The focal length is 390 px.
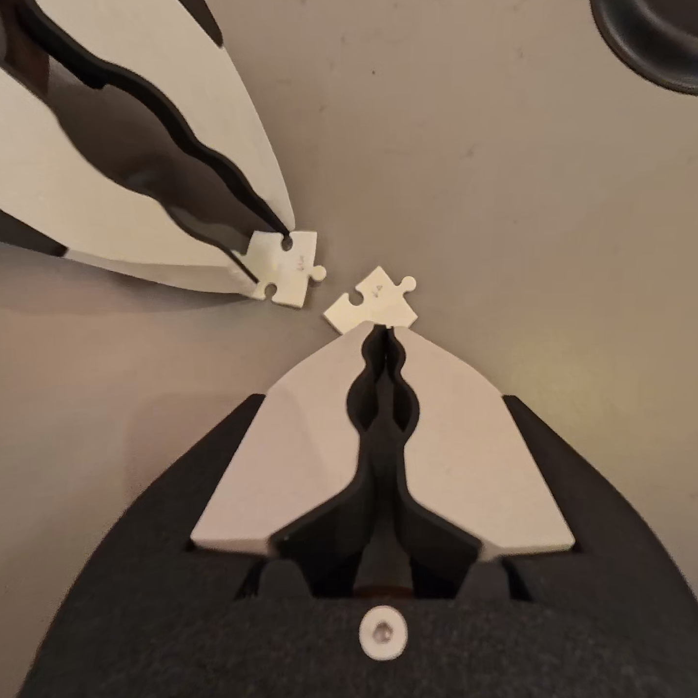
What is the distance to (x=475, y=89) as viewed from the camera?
0.528ft

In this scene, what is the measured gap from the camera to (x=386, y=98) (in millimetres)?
164

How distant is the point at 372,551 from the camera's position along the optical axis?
0.444 feet

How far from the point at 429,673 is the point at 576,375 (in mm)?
124

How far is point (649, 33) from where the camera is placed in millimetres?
147

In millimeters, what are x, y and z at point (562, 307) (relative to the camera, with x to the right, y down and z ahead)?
(82, -15, 142)

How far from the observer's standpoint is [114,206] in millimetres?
112

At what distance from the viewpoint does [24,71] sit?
12.9cm

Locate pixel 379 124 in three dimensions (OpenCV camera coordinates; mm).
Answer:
(14, -91, 163)

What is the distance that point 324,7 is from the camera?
0.174 metres

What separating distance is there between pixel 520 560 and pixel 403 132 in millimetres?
159

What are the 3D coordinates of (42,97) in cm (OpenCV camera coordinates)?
(-6.8, -5.7, 9.9)

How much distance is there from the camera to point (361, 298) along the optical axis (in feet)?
0.497

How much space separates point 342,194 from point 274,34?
0.254 ft

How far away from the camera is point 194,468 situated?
78 millimetres
